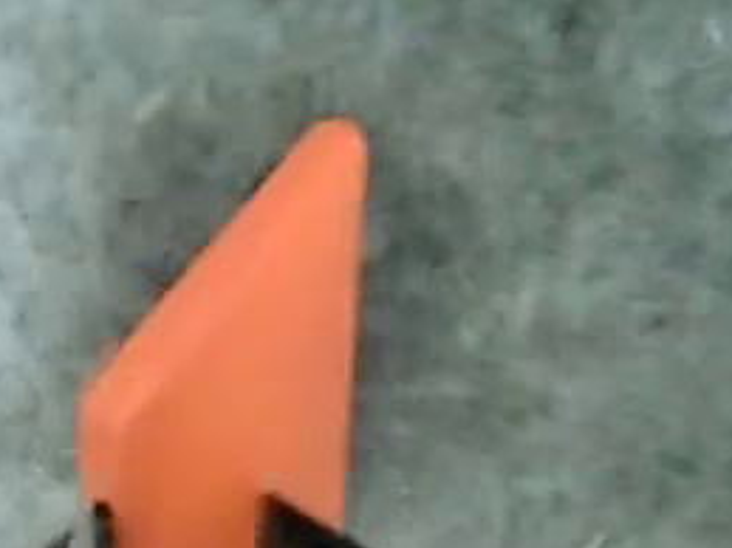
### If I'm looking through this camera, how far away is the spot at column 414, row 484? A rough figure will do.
Looks like 128 mm.

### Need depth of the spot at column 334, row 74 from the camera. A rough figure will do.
About 121 mm from the camera.

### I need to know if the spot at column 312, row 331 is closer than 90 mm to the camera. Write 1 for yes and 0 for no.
0

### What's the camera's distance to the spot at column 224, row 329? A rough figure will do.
Roughly 111 mm.

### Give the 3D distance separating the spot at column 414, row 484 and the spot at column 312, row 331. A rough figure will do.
That's roughly 21 mm.

